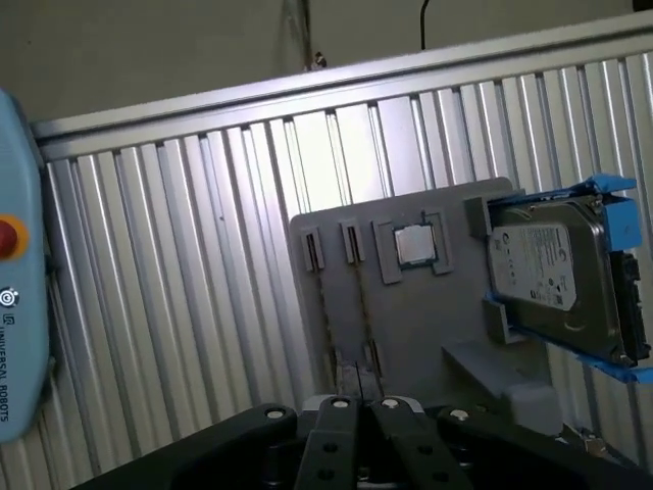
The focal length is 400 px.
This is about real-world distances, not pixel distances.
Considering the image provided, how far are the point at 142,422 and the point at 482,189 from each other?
0.380 m

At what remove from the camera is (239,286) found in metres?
0.371

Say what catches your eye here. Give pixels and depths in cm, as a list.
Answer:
- gray holder (408, 338): 37.0 cm
- ram (324, 316): 36.7 cm

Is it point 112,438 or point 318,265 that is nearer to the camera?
point 318,265

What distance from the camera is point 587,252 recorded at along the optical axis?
0.234 m

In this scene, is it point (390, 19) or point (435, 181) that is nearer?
point (435, 181)

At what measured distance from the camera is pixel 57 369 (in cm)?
36.8

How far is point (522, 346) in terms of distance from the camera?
37.3cm

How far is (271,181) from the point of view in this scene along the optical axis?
369mm

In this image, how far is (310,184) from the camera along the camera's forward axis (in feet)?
1.212

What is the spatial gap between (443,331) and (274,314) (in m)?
0.156

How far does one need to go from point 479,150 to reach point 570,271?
0.160 m

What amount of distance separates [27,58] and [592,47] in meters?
1.351

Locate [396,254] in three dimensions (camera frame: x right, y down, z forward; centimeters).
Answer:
(6.1, 0.5, 35.8)

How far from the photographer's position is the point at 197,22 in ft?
3.644

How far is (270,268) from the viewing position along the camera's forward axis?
37.1 cm

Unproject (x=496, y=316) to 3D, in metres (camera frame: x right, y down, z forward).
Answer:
(0.145, 0.058, 0.345)

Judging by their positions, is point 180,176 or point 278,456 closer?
point 278,456
